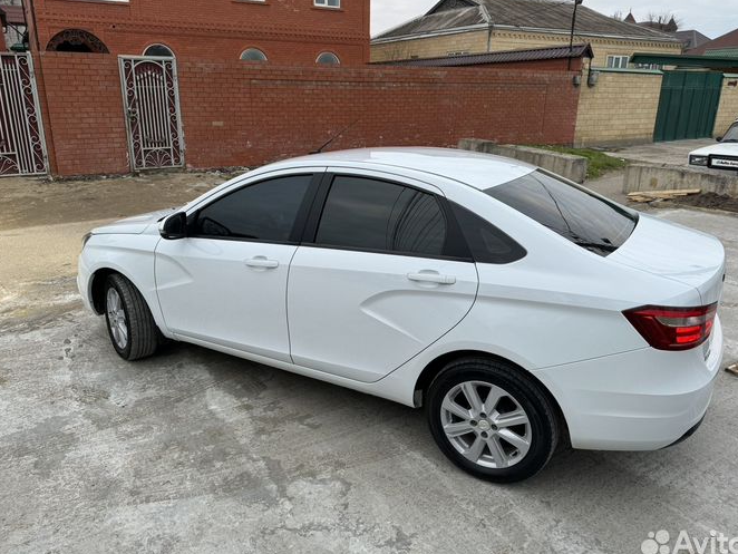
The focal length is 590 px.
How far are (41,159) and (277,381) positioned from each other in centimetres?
1004

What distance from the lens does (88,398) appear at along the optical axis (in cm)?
378

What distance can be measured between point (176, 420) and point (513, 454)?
6.47ft

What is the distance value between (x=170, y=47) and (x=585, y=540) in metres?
22.6

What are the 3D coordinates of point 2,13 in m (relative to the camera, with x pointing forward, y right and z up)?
(29.41, -18.63, 13.39)

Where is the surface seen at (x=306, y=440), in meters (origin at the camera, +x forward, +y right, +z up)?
(3.33, -0.36, -0.93)

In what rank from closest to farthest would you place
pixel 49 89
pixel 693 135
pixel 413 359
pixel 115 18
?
1. pixel 413 359
2. pixel 49 89
3. pixel 115 18
4. pixel 693 135

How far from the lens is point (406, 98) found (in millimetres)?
15715

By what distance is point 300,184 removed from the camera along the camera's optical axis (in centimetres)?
347

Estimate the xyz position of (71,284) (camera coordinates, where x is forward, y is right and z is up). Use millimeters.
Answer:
(6149, -3138, -82)

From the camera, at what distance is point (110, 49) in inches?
801

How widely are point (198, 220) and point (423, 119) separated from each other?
13.3m

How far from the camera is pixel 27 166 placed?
37.7 ft

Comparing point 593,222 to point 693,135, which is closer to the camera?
point 593,222

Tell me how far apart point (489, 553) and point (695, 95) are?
2554cm

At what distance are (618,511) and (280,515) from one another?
5.21 ft

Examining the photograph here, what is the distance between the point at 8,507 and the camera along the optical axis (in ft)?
9.11

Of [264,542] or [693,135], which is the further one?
[693,135]

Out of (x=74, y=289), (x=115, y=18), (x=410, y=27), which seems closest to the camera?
(x=74, y=289)

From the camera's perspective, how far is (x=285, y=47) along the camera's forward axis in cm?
2350

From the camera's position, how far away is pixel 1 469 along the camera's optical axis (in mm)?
3056

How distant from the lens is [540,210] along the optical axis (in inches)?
118

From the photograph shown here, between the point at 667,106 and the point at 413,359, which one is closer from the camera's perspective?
the point at 413,359
